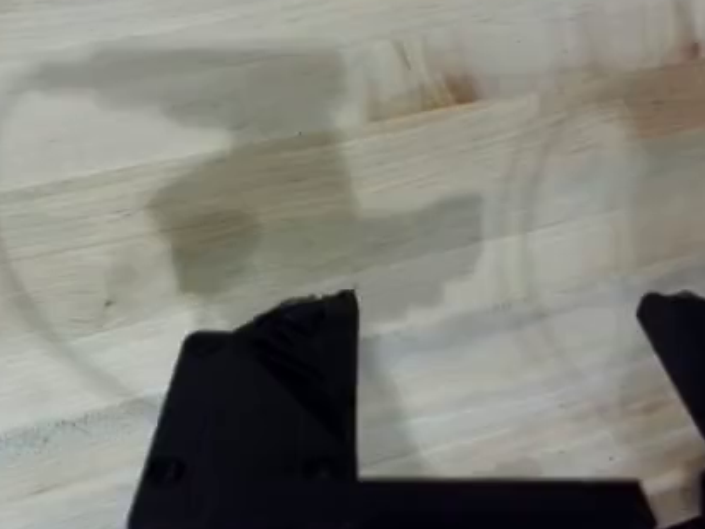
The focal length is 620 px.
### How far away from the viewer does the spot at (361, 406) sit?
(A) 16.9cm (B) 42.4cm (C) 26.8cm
B

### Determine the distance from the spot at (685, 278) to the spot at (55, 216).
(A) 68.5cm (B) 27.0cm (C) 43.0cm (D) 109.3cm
C

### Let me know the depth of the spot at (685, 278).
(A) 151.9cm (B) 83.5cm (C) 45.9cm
C

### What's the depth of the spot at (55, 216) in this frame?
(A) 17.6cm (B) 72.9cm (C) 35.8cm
C

